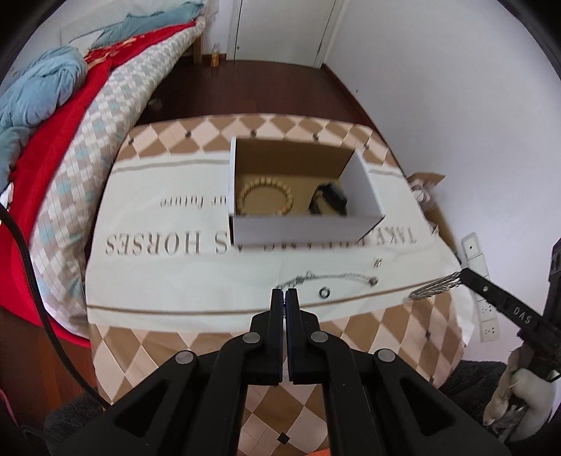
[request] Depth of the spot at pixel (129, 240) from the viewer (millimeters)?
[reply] 234 millimeters
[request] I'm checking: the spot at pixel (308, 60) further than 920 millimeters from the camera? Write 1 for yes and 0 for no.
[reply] 1
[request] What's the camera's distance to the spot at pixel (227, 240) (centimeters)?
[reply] 26.3 centimeters
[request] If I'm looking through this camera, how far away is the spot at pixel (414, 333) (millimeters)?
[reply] 253 millimeters
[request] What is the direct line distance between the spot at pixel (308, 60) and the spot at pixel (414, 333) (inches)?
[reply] 91.3 inches
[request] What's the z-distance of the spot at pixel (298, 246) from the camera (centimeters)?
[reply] 27.8 centimeters
